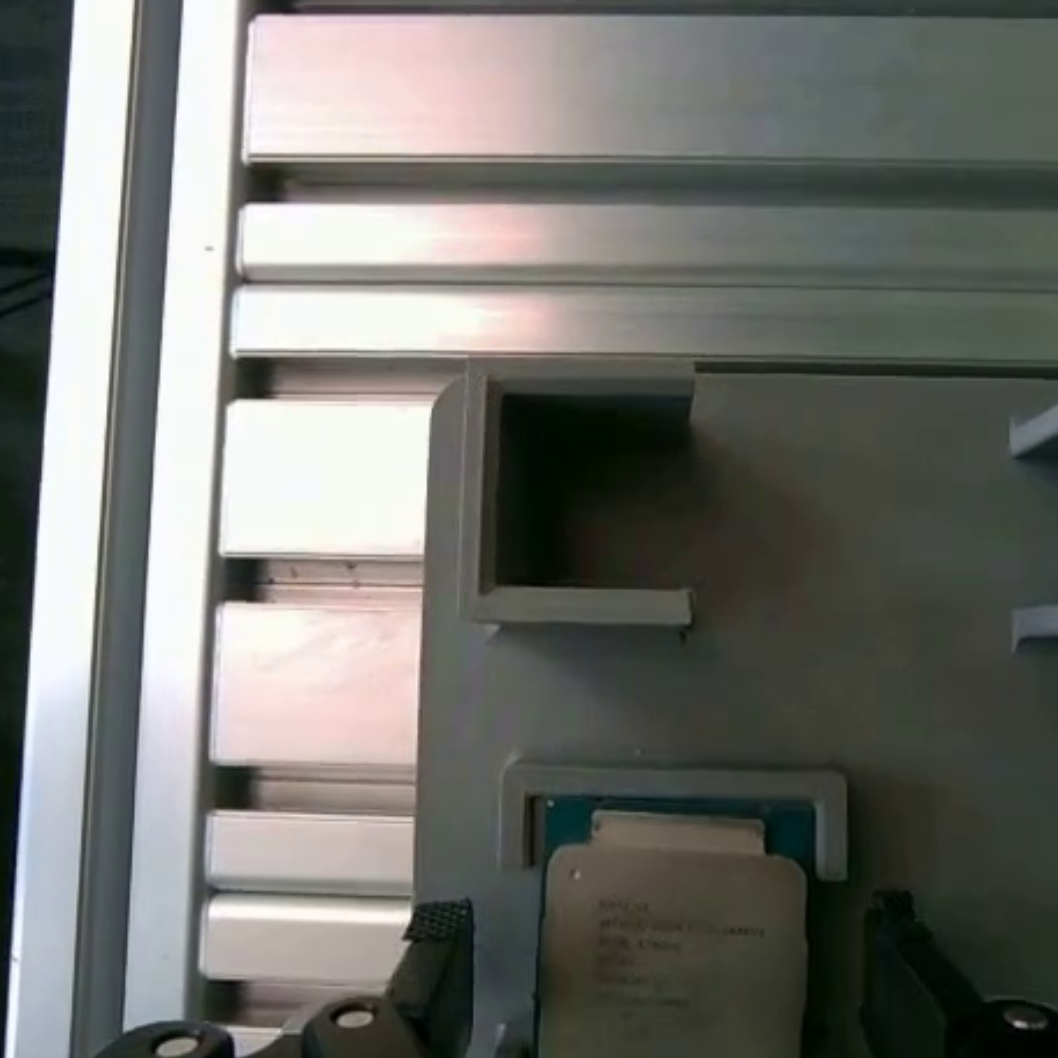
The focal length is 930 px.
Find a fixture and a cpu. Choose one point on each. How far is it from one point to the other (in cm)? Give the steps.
Fixture: at (919, 697), depth ≈ 16.6 cm
Cpu: at (674, 984), depth ≈ 14.8 cm
Offset across the image ≈ 6.3 cm
Depth offset = 16.6 - 14.8 = 1.8 cm
Total distance = sqrt(offset across the image^2 + depth offset^2) = sqrt(6.3^2 + 1.8^2) = 6.6 cm
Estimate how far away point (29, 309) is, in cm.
106.6
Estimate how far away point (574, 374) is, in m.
0.13
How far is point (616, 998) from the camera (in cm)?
14.8
